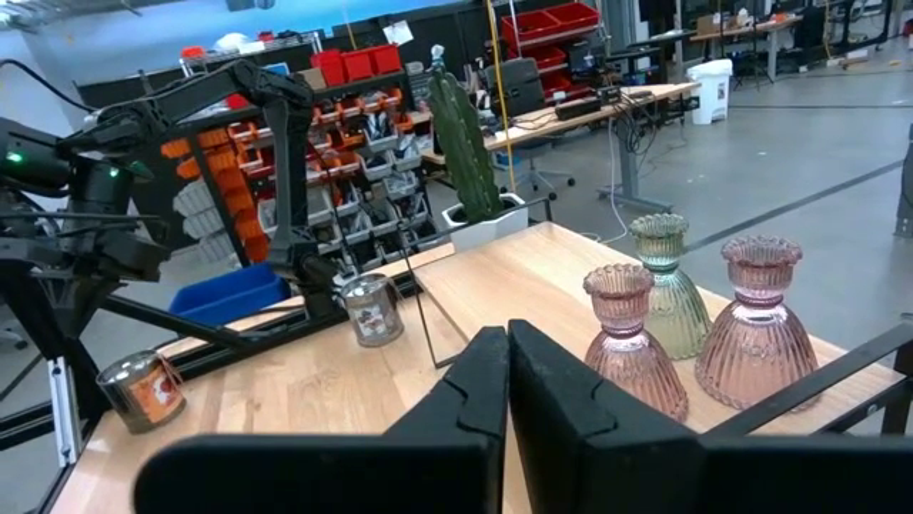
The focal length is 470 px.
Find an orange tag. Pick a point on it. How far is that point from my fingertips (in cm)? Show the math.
Where the fingertips would meet: pixel (505, 339), depth ~ 10.9 cm
Orange tag: pixel (157, 393), depth ~ 63.3 cm
Ahead = object depth - fingertip depth = 63.3 - 10.9 = 52.4 cm
Right of the fingertips ~ -42.5 cm
Down from the fingertips ~ 16.4 cm
Straight-line distance = sqrt(ahead**2 + right**2 + down**2) = sqrt(52.4**2 + (-42.5)**2 + 16.4**2) = 69.4 cm
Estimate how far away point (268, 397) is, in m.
0.651
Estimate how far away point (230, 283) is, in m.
2.381
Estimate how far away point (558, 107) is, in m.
2.582
